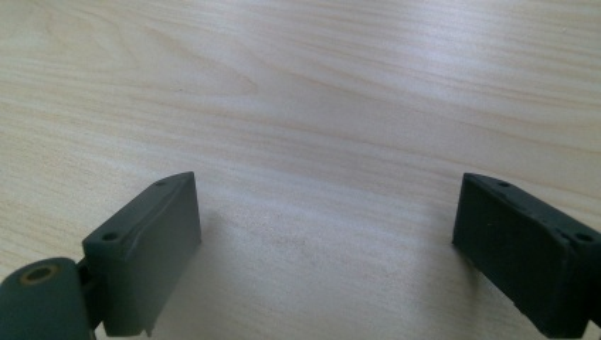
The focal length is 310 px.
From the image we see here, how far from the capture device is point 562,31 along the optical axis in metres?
0.156

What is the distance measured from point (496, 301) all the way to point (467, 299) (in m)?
0.013

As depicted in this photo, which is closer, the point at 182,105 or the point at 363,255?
the point at 363,255

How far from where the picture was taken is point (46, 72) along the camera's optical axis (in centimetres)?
14.2

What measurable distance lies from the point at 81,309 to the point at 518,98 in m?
0.167

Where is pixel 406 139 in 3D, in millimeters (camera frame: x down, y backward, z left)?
(-12, -125, -43)

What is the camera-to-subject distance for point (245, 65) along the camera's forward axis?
0.143 metres

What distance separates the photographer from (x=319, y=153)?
122 mm

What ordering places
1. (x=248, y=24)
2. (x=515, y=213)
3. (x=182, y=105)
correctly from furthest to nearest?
(x=248, y=24) → (x=182, y=105) → (x=515, y=213)

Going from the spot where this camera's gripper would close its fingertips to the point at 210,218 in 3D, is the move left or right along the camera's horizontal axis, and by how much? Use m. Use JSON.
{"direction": "left", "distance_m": 0.041}

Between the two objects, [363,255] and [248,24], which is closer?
[363,255]

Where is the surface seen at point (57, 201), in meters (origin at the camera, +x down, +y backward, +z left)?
(0.012, -0.112, 0.089)

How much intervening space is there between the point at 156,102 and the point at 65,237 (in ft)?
0.204

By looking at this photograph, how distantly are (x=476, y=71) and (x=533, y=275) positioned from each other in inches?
4.28

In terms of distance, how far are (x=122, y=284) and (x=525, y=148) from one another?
14.5 cm

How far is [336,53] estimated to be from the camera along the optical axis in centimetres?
14.8

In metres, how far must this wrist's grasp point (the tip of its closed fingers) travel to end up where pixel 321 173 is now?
0.007

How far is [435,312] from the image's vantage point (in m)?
0.096

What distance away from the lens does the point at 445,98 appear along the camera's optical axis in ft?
0.445

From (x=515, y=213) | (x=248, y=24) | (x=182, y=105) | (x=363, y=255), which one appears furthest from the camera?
(x=248, y=24)

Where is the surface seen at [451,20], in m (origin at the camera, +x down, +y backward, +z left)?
(-0.078, -0.160, -0.079)

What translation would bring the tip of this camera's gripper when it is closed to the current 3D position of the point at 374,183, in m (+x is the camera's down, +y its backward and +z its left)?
(-0.001, -0.004, -0.019)

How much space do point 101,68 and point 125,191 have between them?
0.224 feet

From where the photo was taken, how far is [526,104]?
135 millimetres

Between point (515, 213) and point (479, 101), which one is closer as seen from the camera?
point (515, 213)

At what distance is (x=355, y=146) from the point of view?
12.3 centimetres

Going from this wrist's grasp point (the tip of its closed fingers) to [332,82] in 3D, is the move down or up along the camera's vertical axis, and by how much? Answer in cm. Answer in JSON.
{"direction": "up", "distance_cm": 4.6}
